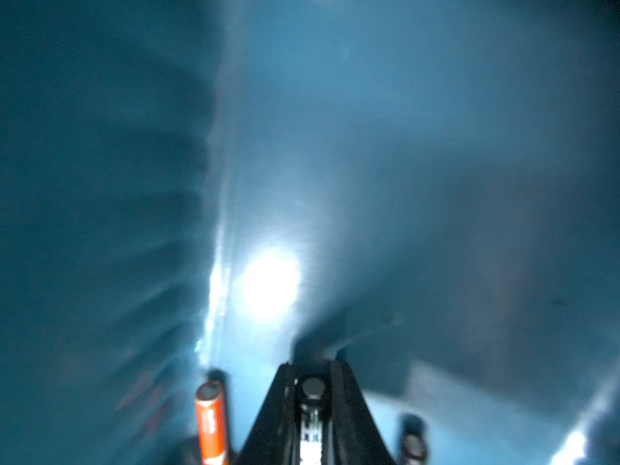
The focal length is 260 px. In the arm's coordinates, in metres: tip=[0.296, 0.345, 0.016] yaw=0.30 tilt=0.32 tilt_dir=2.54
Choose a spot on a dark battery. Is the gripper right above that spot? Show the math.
Dark battery: pixel (413, 448)
Where the gripper would land: (314, 382)
Gap right in the image ≈ 0.035 m
Gap up in the image ≈ -0.019 m
Image right, in the arm's axes = (cos(yaw), sin(yaw)) = (cos(0.30), sin(0.30)) = (0.955, 0.296)
Image up, in the arm's axes = (-sin(yaw), cos(yaw)) = (-0.296, 0.955)
Move = gap right * image right + gap up * image up = 0.035 * (0.955, 0.296) + (-0.019) * (-0.296, 0.955) = (0.039, -0.008) m
Goal = tip + move = (0.296, 0.345) + (0.039, -0.008) = (0.335, 0.337) m
Length of the move = sqrt(0.039^2 + (-0.008)^2) = 0.040 m
Lined up (within 0.02 m)? 0.040 >= 0.02, so no
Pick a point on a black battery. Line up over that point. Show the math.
Black battery: pixel (311, 391)
Where the gripper would land: (314, 382)
Gap right in the image ≈ 0.001 m
Gap up in the image ≈ 0.005 m, ignoring height (the point only appears below the landing spot because of the viewpoint)
Image right, in the arm's axes = (cos(yaw), sin(yaw)) = (cos(0.30), sin(0.30)) = (0.955, 0.296)
Image up, in the arm's axes = (-sin(yaw), cos(yaw)) = (-0.296, 0.955)
Move = gap right * image right + gap up * image up = 0.001 * (0.955, 0.296) + 0.005 * (-0.296, 0.955) = (-0.001, 0.005) m
Goal = tip + move = (0.296, 0.345) + (-0.001, 0.005) = (0.295, 0.350) m
Length of the move = sqrt((-0.001)^2 + 0.005^2) = 0.005 m
Lined up to begin with (within 0.02 m)? 0.005 < 0.02, so yes
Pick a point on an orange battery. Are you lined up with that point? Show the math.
Orange battery: pixel (211, 421)
Where the gripper would land: (314, 382)
Gap right in the image ≈ -0.036 m
Gap up in the image ≈ -0.014 m
Image right, in the arm's axes = (cos(yaw), sin(yaw)) = (cos(0.30), sin(0.30)) = (0.955, 0.296)
Image up, in the arm's axes = (-sin(yaw), cos(yaw)) = (-0.296, 0.955)
Move = gap right * image right + gap up * image up = -0.036 * (0.955, 0.296) + (-0.014) * (-0.296, 0.955) = (-0.030, -0.024) m
Goal = tip + move = (0.296, 0.345) + (-0.030, -0.024) = (0.266, 0.321) m
Length of the move = sqrt((-0.030)^2 + (-0.024)^2) = 0.038 m
Lined up (within 0.02 m)? 0.038 >= 0.02, so no
